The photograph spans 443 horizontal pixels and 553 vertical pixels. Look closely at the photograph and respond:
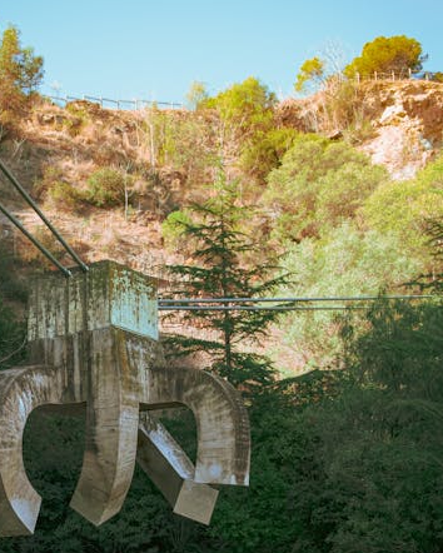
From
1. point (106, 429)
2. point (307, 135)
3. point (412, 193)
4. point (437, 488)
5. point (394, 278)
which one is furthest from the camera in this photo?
point (307, 135)

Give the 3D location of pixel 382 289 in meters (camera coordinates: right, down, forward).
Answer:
(4.11, 0.34, 23.95)

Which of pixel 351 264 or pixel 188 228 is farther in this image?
pixel 351 264

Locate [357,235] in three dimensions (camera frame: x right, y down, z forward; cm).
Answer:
(513, -153, 3552)

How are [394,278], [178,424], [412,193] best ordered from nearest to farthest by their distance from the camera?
[178,424] < [394,278] < [412,193]

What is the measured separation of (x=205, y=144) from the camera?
183 feet

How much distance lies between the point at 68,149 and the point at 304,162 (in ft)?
44.3

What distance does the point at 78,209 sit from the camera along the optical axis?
47.7 meters

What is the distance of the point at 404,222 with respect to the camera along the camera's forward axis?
3765 centimetres

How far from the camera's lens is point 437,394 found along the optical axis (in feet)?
67.4

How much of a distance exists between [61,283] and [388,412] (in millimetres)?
15026

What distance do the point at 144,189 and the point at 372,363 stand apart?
29.5 metres

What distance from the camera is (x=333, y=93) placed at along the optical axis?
57340 millimetres

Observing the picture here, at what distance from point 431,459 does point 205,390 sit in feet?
43.7

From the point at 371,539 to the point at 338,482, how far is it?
1.84 m

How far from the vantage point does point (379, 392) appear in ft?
69.3

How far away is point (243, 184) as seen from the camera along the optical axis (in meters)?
53.7

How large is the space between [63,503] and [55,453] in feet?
4.03

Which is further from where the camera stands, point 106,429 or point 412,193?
point 412,193

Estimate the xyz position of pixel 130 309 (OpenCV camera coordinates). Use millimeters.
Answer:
(-639, 233, 6547)

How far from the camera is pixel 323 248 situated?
116 ft

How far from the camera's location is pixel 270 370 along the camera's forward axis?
82.0ft
